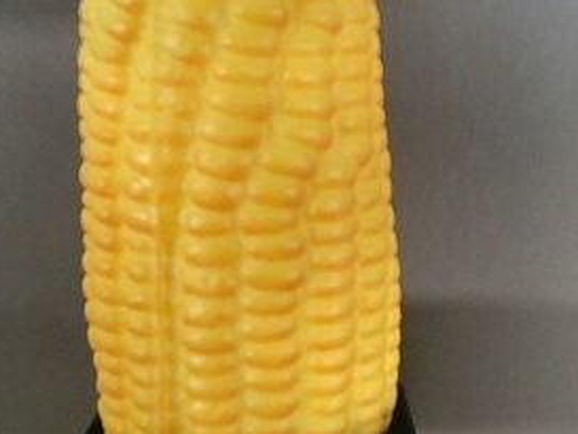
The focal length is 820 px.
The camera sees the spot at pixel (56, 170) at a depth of 6.3in.
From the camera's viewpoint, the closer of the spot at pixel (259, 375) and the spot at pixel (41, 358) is the spot at pixel (259, 375).
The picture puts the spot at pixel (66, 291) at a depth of 6.7in.
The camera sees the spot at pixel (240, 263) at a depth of 4.5in.
